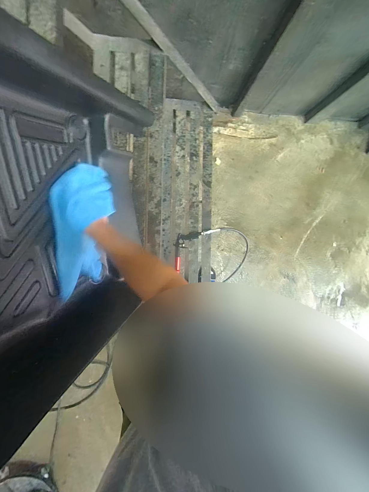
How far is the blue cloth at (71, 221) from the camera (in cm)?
55.2
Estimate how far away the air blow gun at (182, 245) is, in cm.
103.3
